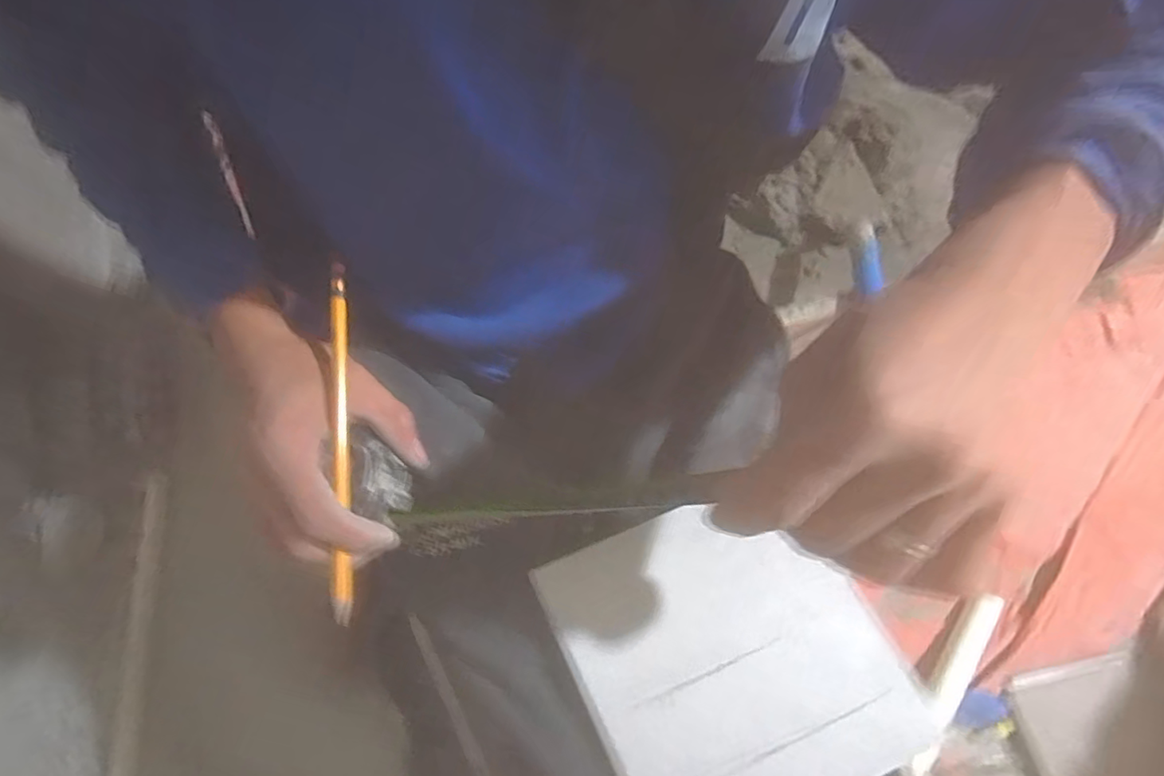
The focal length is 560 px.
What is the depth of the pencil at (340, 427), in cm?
29.6
